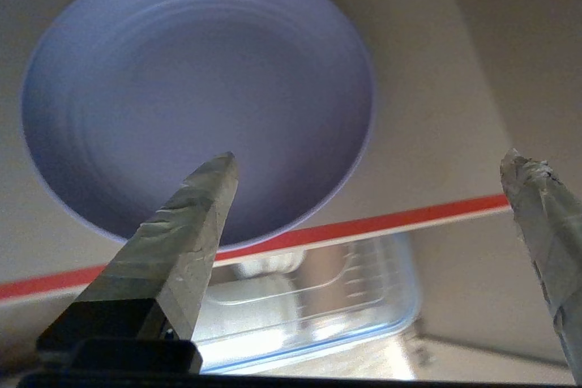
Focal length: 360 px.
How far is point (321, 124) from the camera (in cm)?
22.9
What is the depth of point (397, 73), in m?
0.261
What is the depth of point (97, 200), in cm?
19.6
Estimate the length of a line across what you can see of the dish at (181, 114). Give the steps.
True size ≈ 19.8 cm
Edge pixels: (21, 114), (372, 114)
Size in pixels = 372 − 21 = 351 px
